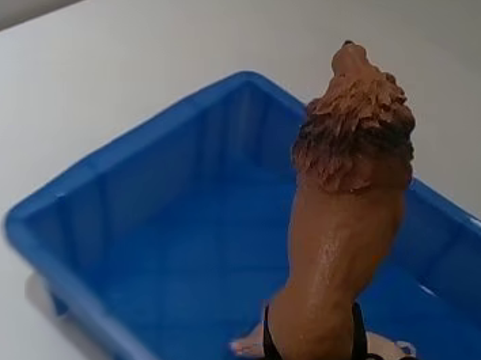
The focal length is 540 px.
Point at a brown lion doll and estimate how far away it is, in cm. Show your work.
Position in the image: (353, 147)
Opposite edges: (291, 219), (395, 235)
Apparent size = sqrt((395 - 291)^2 + (235 - 219)^2) = 105 px
Actual size ≈ 3.1 cm
Depth = focal length * actual size / apparent size = 540 * 3.1 / 105 = 15.9 cm
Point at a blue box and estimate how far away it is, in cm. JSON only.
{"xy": [156, 242], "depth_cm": 32.1}
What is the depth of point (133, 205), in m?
0.31
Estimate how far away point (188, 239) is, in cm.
32.7
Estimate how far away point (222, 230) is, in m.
0.34
